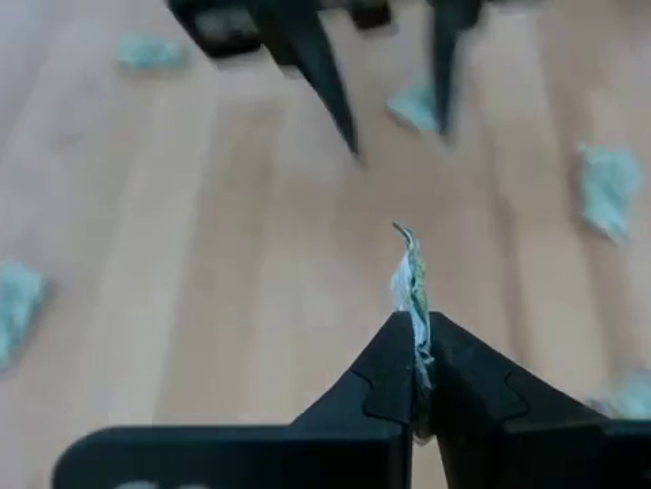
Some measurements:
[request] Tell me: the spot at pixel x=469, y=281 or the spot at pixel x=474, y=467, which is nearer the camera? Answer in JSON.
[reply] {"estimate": "spot at pixel x=474, y=467"}
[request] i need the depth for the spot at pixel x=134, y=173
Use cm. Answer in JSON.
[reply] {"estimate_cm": 30.1}
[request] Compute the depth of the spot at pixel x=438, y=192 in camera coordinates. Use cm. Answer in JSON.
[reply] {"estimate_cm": 26.7}
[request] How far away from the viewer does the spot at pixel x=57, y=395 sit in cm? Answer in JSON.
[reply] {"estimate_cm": 24.1}
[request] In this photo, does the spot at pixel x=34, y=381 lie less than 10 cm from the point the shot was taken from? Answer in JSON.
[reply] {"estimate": false}
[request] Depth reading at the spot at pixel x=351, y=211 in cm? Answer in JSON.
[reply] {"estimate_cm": 26.8}
